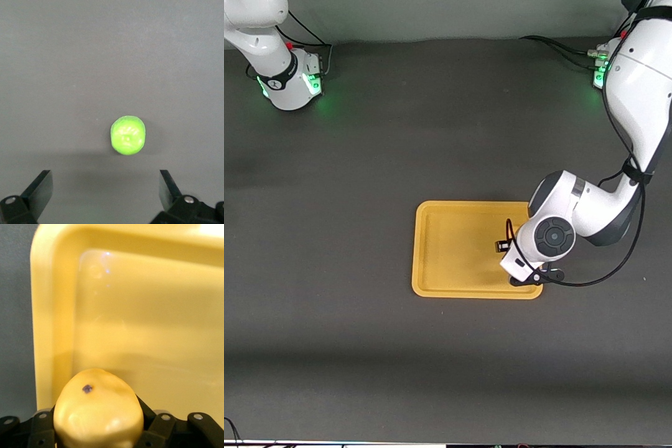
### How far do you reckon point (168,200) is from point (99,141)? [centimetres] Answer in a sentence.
The direct distance between point (168,200) and point (99,141) works out to 28.2 cm.

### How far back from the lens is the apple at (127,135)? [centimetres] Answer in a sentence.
The apple at (127,135) is at a depth of 31.6 cm.

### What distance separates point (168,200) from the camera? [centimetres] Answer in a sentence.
Point (168,200) lies at roughly 11.9 cm from the camera.

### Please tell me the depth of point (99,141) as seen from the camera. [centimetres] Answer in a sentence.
Measured from the camera, point (99,141) is 39.3 cm away.

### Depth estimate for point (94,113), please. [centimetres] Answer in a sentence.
As far as I can tell, point (94,113) is 38.7 cm from the camera.

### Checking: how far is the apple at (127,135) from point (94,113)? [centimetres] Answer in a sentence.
distance from the apple at (127,135) to point (94,113) is roughly 10.3 cm

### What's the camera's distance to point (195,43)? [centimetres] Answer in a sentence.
The distance between the camera and point (195,43) comes out to 35.6 cm.

